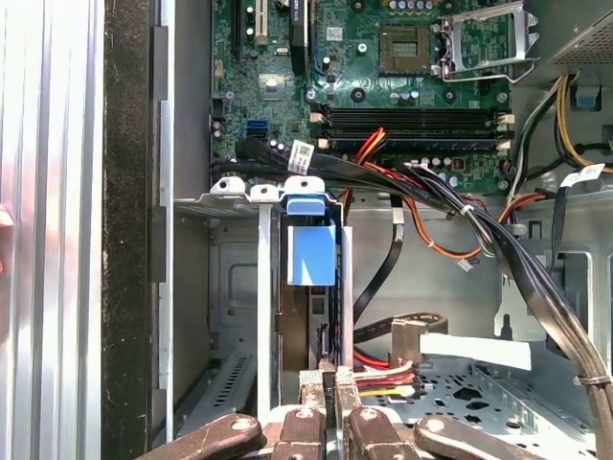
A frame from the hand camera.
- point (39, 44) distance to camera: 32.8 cm
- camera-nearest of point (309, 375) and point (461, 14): point (309, 375)
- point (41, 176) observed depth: 32.7 cm
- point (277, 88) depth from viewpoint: 31.1 cm
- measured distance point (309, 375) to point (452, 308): 21.7 cm
